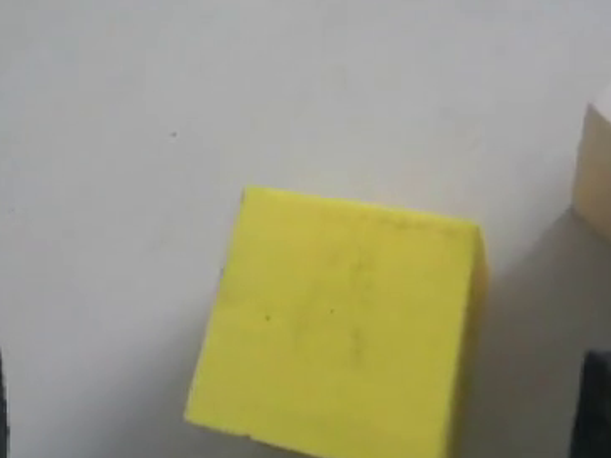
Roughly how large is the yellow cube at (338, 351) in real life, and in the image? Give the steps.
Real span ~ 5.8 cm
Opposite edges: (312, 455), (375, 206)
Span in the image = sqrt((375 - 312)**2 + (455 - 206)**2) = 257 px
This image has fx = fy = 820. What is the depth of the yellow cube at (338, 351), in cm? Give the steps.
Distance = focal length * real span / span in the image = 820 * 5.8 / 257 = 18.5 cm
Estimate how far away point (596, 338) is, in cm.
23.2
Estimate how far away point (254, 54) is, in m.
0.288
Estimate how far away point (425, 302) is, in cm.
18.7
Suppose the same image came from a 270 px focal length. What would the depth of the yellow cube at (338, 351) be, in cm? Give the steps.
Distance = focal length * real span / span in the image = 270 * 5.8 / 257 = 6.1 cm
